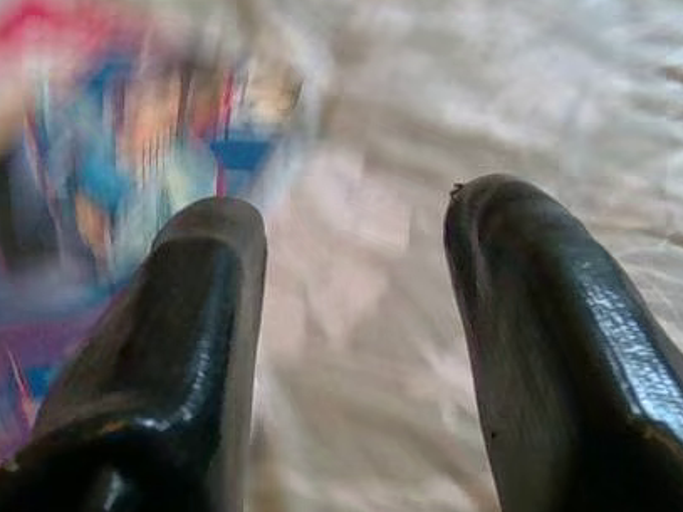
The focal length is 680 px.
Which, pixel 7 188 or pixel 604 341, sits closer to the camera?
pixel 604 341

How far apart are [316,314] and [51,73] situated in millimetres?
158

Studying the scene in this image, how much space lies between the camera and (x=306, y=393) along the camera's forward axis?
0.248 m

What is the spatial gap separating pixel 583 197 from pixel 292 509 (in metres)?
0.205

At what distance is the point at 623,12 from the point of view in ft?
1.381

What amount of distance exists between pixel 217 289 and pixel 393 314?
0.208 metres

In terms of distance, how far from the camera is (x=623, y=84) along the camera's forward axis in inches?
15.09

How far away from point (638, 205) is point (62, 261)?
0.264 metres

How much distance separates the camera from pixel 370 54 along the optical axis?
0.357 metres

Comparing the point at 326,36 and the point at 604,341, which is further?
the point at 326,36

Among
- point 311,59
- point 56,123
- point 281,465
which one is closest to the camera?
point 281,465

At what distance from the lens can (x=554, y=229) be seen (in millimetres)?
74

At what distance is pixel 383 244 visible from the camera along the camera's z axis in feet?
0.955

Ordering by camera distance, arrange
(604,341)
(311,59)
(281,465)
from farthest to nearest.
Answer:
(311,59)
(281,465)
(604,341)

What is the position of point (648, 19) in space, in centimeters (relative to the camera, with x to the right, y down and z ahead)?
(18.6, -14.3, 42.1)

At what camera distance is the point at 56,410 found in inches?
2.63

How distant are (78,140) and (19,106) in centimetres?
3.1

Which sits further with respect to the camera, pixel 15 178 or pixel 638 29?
pixel 638 29

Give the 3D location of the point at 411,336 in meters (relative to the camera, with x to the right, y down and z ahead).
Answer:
(0.027, 0.033, 0.270)

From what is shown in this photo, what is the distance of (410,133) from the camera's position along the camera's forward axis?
1.086ft

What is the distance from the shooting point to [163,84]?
1.002ft

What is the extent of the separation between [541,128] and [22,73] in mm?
246

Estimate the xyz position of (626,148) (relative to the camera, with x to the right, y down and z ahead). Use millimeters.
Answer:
(147, -55, 355)
